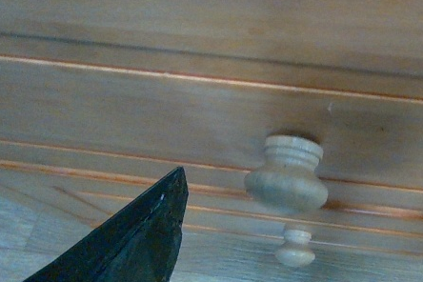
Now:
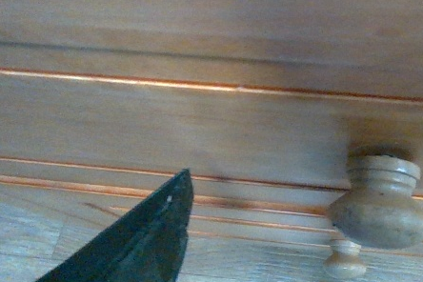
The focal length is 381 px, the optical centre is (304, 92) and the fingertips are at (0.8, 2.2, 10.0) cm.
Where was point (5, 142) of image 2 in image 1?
out of view
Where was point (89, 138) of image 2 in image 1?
[52, 118]
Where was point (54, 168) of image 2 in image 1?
[25, 149]
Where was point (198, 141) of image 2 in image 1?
[141, 121]
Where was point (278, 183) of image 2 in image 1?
[216, 165]
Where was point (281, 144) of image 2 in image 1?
[210, 125]
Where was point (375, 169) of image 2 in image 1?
[282, 146]
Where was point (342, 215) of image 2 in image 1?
[252, 182]
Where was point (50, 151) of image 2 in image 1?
[19, 130]
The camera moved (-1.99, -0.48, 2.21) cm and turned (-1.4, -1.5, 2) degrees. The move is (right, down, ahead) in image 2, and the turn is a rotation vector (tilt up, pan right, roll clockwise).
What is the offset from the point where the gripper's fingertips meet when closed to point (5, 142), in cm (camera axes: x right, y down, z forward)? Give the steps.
In image 1: out of view, so can't triangulate
Depth ≈ 11.8 cm
Right of the camera = (x − centre x) × depth / focal length = (5 − 304) × 11.8 / 381 = -9.3 cm
Down from the camera = (y − centre y) × depth / focal length = (142 − 92) × 11.8 / 381 = 1.5 cm
Offset = (right, down, depth) − fingertips = (-9.3, 1.5, 11.8) − (0.8, 2.2, 10.0) = (-10.1, -0.7, 1.8) cm
Would the fingertips close on that exact spot? no
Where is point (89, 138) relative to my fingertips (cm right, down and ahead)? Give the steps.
In image 1: (52, 118)
Lens distortion: small
With the camera's turn undone = (52, 118) rotated by (1.4, 1.5, -2) degrees = (67, 117)
Parallax in x = 67 − 89 = -22 px
Pixels from centre = 67 − 304 = -237 px
Depth = (focal length × move right − pixels from centre × move ahead) / parallax = (381 × (-1.99) − (-237) × 2.21) / (-22) = (-758.19 − (-523.77)) / (-22) = -234.42 / (-22) = 10.7 cm
Right of the camera = (x − centre x) × depth / focal length = (89 − 304) × 10.7 / 381 = -6.0 cm
Down from the camera = (y − centre y) × depth / focal length = (138 − 92) × 10.7 / 381 = 1.3 cm
Offset = (right, down, depth) − fingertips = (-6.0, 1.3, 10.7) − (0.8, 2.2, 10.0) = (-6.8, -0.9, 0.7) cm
Would the fingertips close on that exact spot? no
